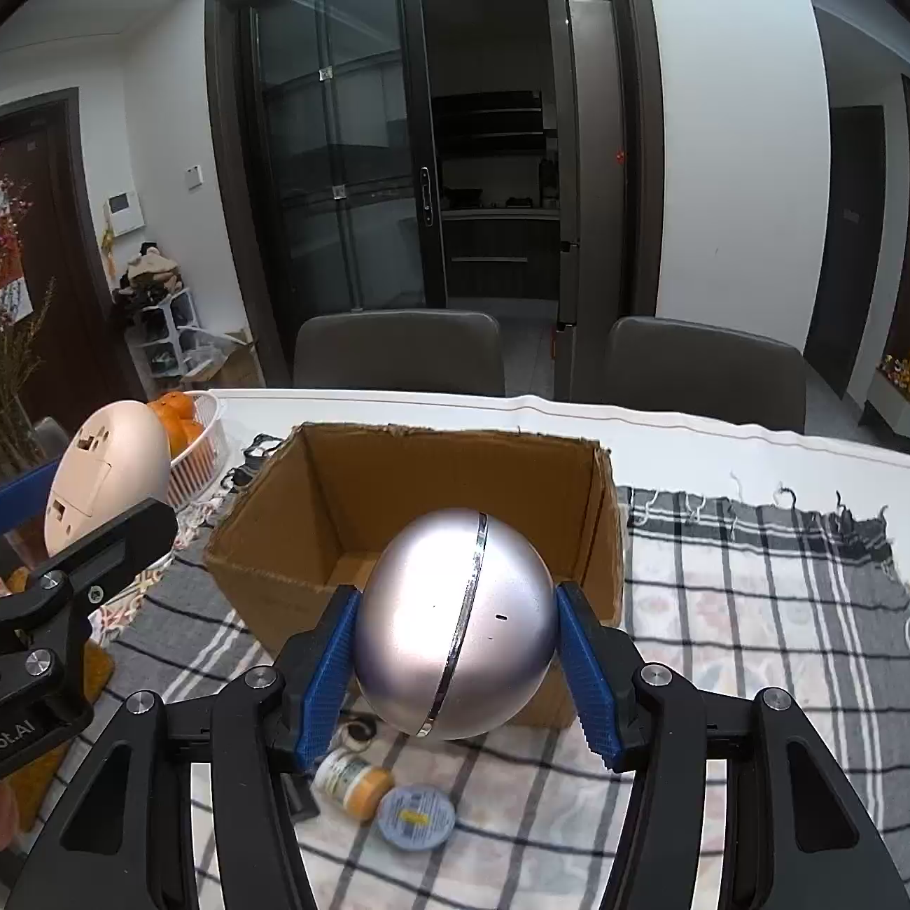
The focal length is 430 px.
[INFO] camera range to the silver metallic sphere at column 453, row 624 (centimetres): 9.4
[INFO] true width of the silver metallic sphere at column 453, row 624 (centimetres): 5.1
